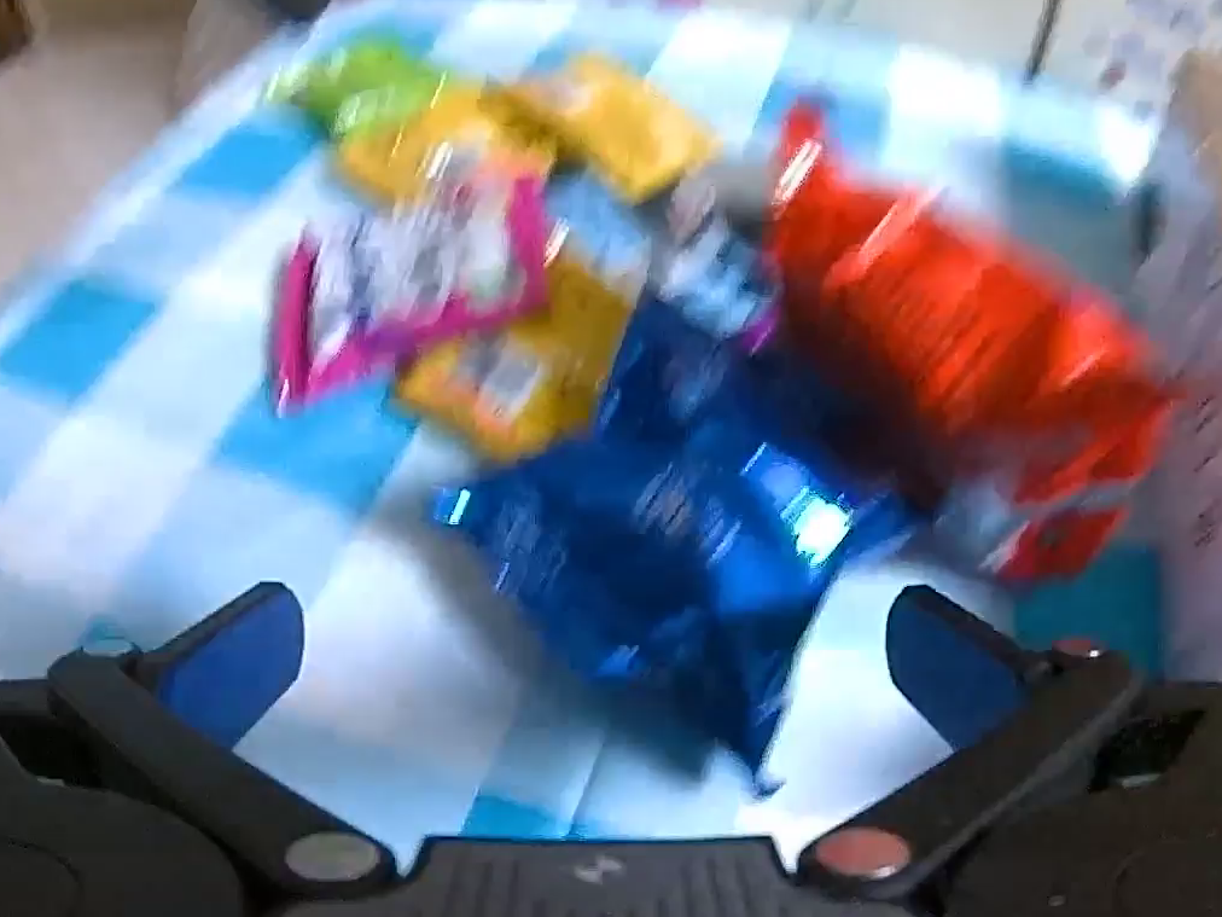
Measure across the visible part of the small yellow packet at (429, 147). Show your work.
Actual span ≈ 6.7 cm
Endpoints: (336, 164), (519, 131)
Span in the image = √((519 − 336)² + (164 − 131)²) = 186 px
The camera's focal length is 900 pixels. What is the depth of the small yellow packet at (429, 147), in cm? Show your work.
Depth = focal length × actual span / span in the image = 900 × 6.7 / 186 = 32.4 cm
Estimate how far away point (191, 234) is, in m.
0.312
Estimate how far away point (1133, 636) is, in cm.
19.6
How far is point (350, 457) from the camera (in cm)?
23.9
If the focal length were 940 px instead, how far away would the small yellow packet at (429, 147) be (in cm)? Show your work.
Depth = focal length × actual span / span in the image = 940 × 6.7 / 186 = 33.9 cm
